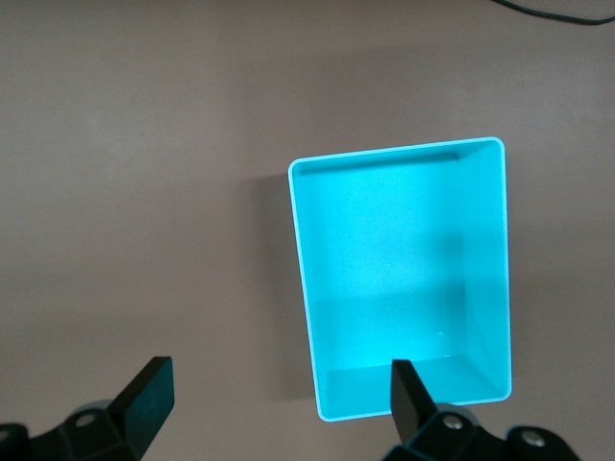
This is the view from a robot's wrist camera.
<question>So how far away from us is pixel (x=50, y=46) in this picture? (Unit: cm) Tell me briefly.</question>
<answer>The depth of pixel (x=50, y=46) is 47.9 cm.</answer>
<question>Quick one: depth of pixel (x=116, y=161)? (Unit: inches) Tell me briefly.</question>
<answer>The z-distance from the camera to pixel (x=116, y=161) is 19.7 in.</answer>
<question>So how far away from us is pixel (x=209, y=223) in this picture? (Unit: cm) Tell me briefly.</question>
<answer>The depth of pixel (x=209, y=223) is 51.4 cm.</answer>
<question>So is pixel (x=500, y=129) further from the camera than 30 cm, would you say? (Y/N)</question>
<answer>Y.</answer>
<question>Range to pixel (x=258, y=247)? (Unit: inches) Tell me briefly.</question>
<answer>From where the picture was taken, pixel (x=258, y=247) is about 20.5 in away.</answer>
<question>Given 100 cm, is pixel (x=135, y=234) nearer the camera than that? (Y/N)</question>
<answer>Y.</answer>
